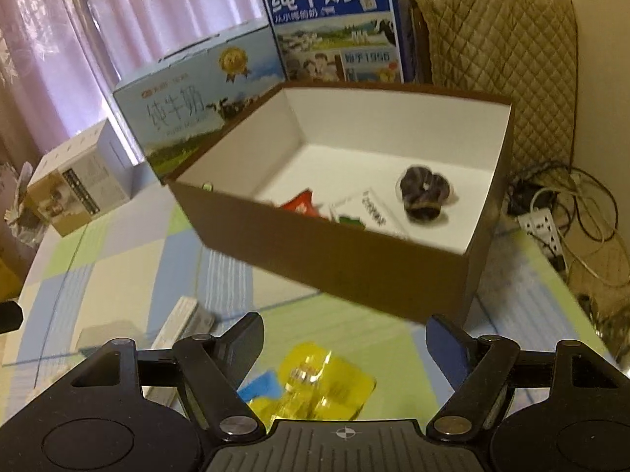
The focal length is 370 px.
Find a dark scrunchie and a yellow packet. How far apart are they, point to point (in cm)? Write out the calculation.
Dark scrunchie: at (424, 193), depth ≈ 40.9 cm
Yellow packet: at (319, 383), depth ≈ 29.0 cm
Difference in the image plane ≈ 20.6 cm
Depth difference = 40.9 - 29.0 = 11.9 cm
Total distance = √(difference in the image plane² + depth difference²) = √(20.6² + 11.9²) = 23.8 cm
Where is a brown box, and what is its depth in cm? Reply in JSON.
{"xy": [346, 256], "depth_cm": 30.6}
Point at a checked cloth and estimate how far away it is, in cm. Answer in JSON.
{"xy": [116, 266], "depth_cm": 48.3}
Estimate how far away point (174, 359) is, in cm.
8.4
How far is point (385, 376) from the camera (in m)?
0.307
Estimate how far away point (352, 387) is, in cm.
29.6
